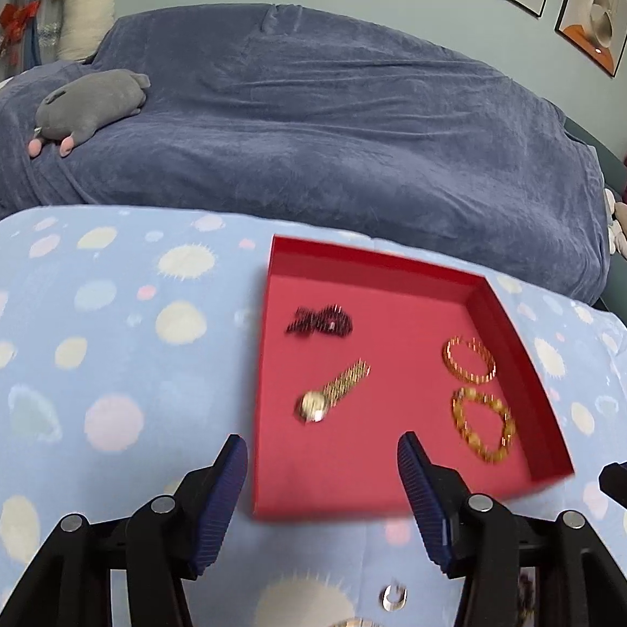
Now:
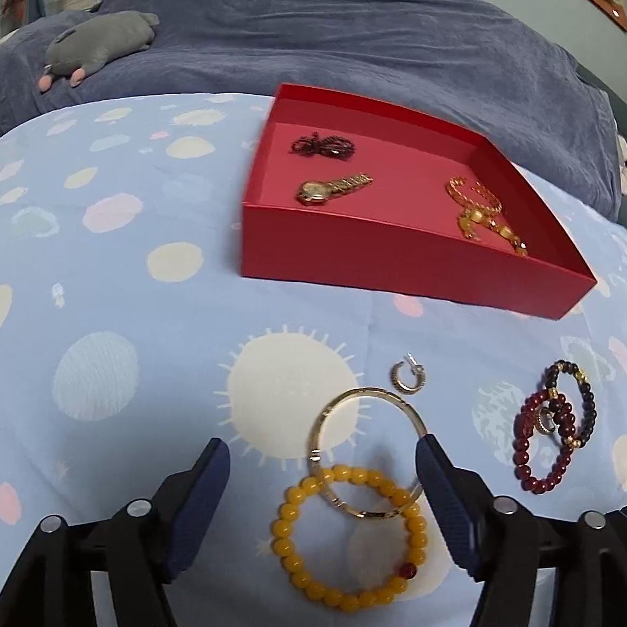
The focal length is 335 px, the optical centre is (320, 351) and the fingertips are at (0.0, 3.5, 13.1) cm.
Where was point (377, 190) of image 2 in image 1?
[374, 380]
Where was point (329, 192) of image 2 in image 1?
[327, 403]
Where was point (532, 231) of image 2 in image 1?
[522, 403]
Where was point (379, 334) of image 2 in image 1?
[372, 564]
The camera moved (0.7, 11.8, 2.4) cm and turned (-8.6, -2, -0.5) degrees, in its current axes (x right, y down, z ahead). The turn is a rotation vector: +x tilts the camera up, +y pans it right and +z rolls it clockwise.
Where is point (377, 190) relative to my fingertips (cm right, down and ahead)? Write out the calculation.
Match in image 1: (374, 380)
Lens distortion: too large to triangulate
Depth by eye ≈ 25.3 cm
Right of the camera ≈ 4.7 cm
Down from the camera ≈ -13.5 cm
From the fingertips = (right, down, depth) - fingertips = (4.7, -13.5, 25.3) - (0.0, 3.5, 13.1) = (4.7, -17.0, 12.2) cm
Between the fingers? no
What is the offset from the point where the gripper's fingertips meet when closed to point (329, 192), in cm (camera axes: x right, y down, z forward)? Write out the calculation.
Match in image 1: (327, 403)
Lens distortion: too large to triangulate
Depth by eye ≈ 22.3 cm
Right of the camera ≈ 0.6 cm
Down from the camera ≈ -11.6 cm
From the fingertips = (right, down, depth) - fingertips = (0.6, -11.6, 22.3) - (0.0, 3.5, 13.1) = (0.6, -15.1, 9.2) cm
Between the fingers? no
